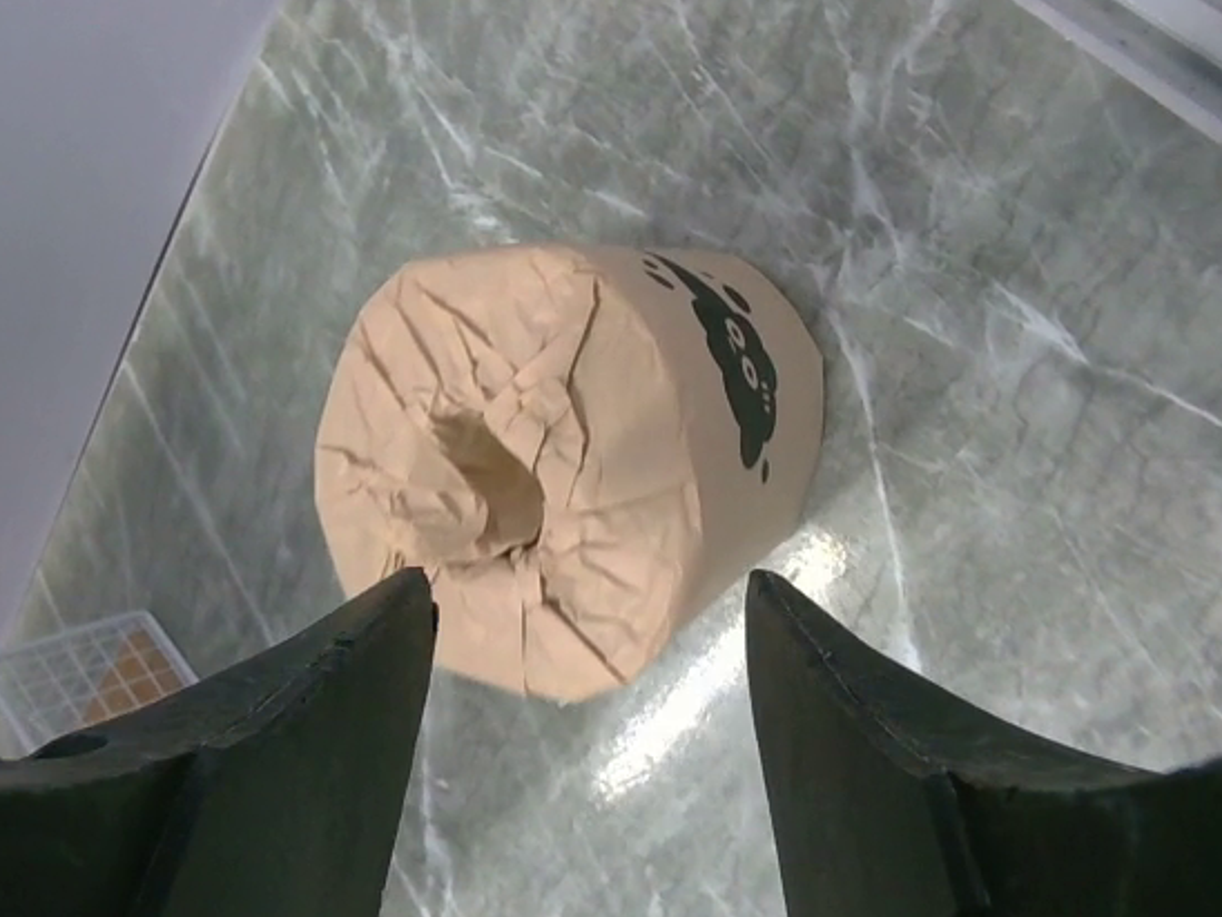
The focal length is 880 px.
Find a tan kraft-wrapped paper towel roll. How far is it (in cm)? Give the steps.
Pixel: (571, 431)
Opposite edges: (559, 699), (576, 249)
Apparent span = √((576 - 559)² + (699 - 249)²) = 450 px
Real span ≈ 9.9 cm
Distance from the camera = focal length · real span / apparent span = 880 · 9.9 / 450 = 19.4 cm
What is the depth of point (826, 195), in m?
0.262
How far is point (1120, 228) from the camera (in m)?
0.229
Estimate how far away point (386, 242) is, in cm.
33.9
